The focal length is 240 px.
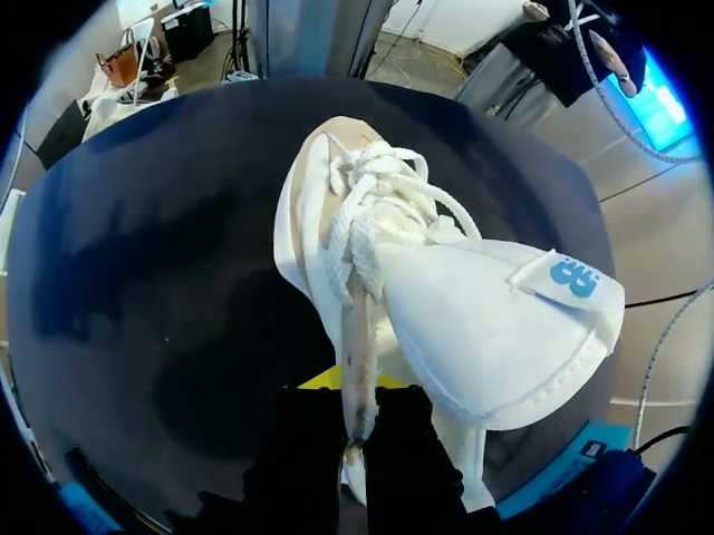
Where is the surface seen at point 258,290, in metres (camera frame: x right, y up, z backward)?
(-0.076, -0.013, -0.174)

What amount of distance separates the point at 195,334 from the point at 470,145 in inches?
14.68

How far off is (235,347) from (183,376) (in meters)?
0.061

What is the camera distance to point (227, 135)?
0.625 ft

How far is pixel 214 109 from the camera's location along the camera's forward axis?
193 mm

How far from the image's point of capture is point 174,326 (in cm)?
15.3

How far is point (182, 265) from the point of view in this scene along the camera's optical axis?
163mm

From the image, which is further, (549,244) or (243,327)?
(549,244)

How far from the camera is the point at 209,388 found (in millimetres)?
150

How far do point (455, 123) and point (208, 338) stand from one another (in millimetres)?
381

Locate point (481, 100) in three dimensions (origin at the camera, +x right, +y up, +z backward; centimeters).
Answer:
(50.3, 68.6, -64.9)

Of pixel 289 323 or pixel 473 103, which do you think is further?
pixel 473 103

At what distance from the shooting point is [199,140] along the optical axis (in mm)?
183

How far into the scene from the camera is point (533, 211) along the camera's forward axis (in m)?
0.262

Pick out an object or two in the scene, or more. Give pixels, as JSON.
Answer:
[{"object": "shoe", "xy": [357, 256]}]

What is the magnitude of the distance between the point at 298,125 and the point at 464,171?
0.643 feet

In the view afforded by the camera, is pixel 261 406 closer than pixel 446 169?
Yes

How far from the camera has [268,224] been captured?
0.185m
